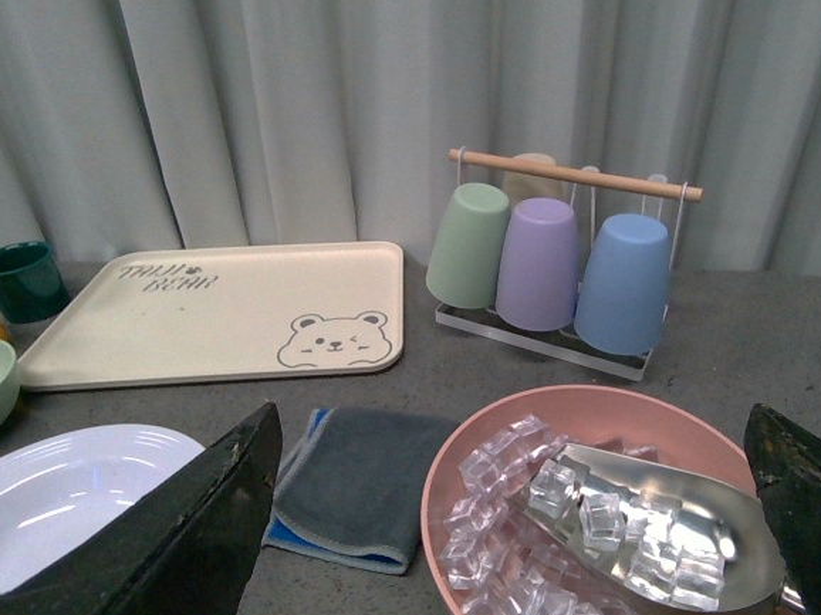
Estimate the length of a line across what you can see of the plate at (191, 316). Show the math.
True size ≈ 39.1 cm
Edge pixels: (52, 324), (402, 304)
Size in the image = √((402 − 52)² + (324 − 304)²) = 351 px
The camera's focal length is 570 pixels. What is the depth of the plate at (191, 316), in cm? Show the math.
Depth = focal length × true size ÷ size in the image = 570 × 39.1 ÷ 351 = 63.5 cm
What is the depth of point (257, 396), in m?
0.535
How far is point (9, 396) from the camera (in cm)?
49.3
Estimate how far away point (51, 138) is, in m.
0.678
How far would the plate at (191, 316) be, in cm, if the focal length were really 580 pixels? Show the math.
Depth = focal length × true size ÷ size in the image = 580 × 39.1 ÷ 351 = 64.6 cm
